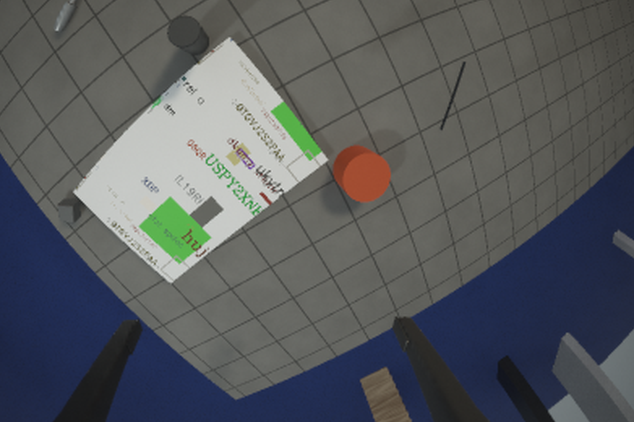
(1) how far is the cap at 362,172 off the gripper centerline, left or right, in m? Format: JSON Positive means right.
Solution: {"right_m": 0.079}
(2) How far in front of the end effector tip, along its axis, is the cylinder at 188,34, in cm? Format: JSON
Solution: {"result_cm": 11.2}
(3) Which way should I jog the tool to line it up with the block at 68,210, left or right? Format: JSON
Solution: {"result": "left"}
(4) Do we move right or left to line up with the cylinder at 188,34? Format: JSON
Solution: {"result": "left"}
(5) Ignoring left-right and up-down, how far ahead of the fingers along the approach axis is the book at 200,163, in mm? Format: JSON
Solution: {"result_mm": 167}
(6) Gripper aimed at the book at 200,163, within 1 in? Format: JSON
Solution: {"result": false}
